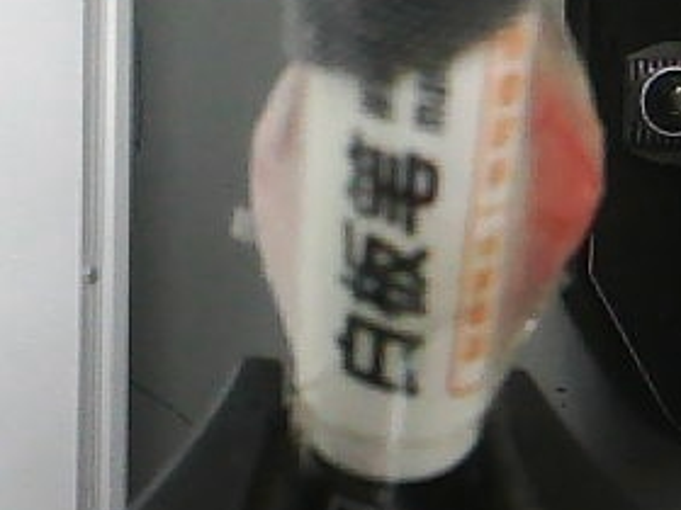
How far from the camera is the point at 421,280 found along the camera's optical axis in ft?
0.293

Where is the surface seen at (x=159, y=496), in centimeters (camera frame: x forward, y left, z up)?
(9.5, 1.4, -1.9)

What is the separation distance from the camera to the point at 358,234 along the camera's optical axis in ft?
0.290

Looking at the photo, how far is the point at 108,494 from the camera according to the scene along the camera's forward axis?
38.3 centimetres

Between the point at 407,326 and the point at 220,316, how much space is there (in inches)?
38.70

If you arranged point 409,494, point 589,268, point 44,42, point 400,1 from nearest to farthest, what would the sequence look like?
point 400,1, point 409,494, point 44,42, point 589,268

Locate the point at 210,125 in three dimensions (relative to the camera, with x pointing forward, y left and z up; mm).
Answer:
(1054, 115, 115)

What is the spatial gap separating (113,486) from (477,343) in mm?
310

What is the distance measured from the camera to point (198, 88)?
3.458 ft

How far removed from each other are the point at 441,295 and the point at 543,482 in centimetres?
1.8

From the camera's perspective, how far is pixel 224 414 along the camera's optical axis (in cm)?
11.1

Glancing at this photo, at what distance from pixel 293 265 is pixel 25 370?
0.279 m

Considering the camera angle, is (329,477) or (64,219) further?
(64,219)

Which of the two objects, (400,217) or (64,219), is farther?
(64,219)

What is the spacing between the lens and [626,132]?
882mm

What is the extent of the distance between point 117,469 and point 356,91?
1.069 feet

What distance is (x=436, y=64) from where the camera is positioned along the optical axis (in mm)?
80

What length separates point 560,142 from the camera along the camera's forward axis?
3.83 inches

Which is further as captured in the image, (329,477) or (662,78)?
(662,78)

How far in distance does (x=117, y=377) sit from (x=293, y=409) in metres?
0.283

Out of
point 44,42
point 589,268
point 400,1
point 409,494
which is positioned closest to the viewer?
point 400,1

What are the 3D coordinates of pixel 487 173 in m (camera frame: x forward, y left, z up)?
(0.085, -0.011, 0.006)

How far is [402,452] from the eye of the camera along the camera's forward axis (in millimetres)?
99
